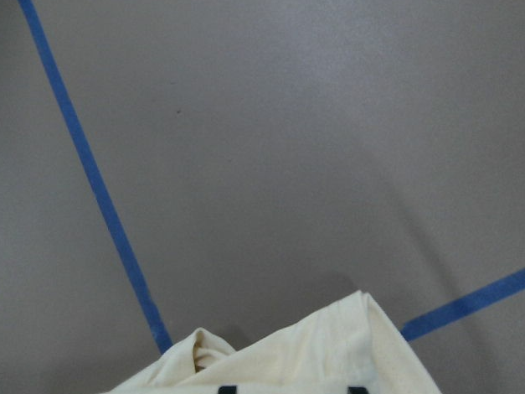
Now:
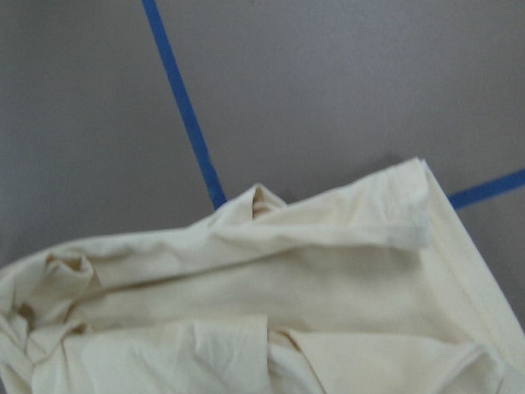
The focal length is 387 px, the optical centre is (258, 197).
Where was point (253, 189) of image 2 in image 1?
[193, 334]
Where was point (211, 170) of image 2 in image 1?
[151, 306]
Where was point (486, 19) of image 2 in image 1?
[425, 119]
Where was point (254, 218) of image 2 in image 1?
[196, 369]
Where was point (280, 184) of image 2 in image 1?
[226, 318]
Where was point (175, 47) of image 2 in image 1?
[102, 170]
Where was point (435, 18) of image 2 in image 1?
[372, 121]
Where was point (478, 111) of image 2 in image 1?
[427, 224]
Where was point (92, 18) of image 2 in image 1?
[14, 142]
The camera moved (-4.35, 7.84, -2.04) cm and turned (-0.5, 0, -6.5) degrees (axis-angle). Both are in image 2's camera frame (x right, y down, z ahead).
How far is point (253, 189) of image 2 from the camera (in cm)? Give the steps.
Match in image 1: (193, 334)
Lens distortion: small
With the camera's turn undone = (193, 334) rotated by (0.5, 0, 6.5) degrees = (178, 322)
Shift in y = 322 - 189 = 133 px
Pixels from centre = 322 - 197 = 125 px
Depth = (focal length * move down - pixels from centre * move ahead) / shift = (387 * 7.84 - 125 * (-2.04)) / 133 = (3034.08 - (-255)) / 133 = 3289.08 / 133 = 24.7 cm
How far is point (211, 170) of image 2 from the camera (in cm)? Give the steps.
Match in image 1: (151, 306)
Lens distortion: small
With the camera's turn undone = (151, 306) rotated by (0.5, 0, 6.5) degrees = (140, 290)
Shift in y = 290 - 170 = 120 px
Pixels from centre = 290 - 197 = 93 px
Depth = (focal length * move down - pixels from centre * move ahead) / shift = (387 * 7.84 - 93 * (-2.04)) / 120 = (3034.08 - (-189.72)) / 120 = 3223.8 / 120 = 26.9 cm
